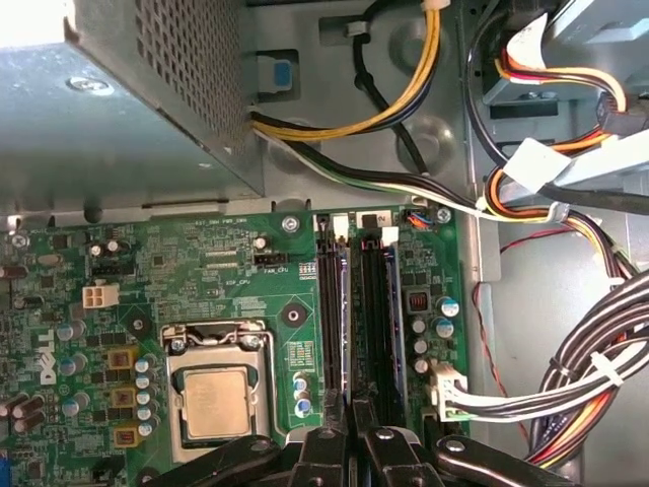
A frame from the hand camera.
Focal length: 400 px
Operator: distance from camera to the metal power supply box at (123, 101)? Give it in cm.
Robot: ~7.3 cm
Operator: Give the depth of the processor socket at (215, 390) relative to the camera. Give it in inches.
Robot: ~7.4 in
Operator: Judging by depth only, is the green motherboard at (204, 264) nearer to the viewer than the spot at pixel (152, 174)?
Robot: no
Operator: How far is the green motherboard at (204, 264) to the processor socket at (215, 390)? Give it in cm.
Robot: ~5.9 cm
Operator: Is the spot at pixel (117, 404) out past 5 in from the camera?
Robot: yes
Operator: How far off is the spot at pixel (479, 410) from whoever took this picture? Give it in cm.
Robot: ~15.5 cm
